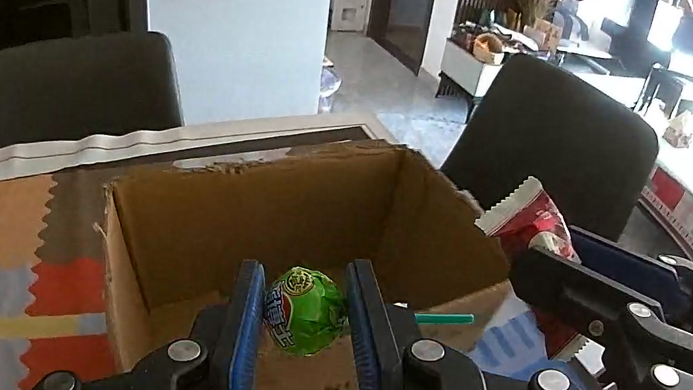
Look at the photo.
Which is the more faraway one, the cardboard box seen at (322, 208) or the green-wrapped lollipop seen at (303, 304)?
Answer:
The cardboard box, I'd say.
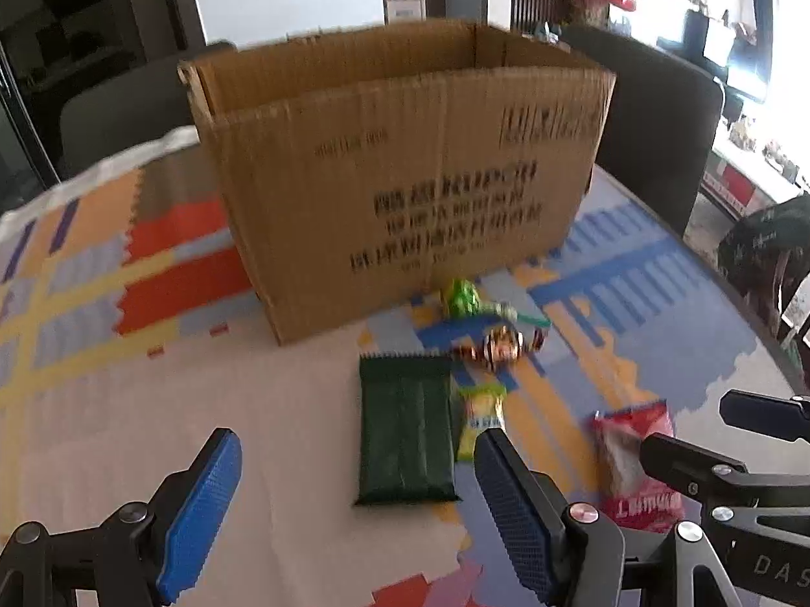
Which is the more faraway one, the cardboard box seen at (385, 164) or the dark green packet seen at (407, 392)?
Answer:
The dark green packet, I'd say.
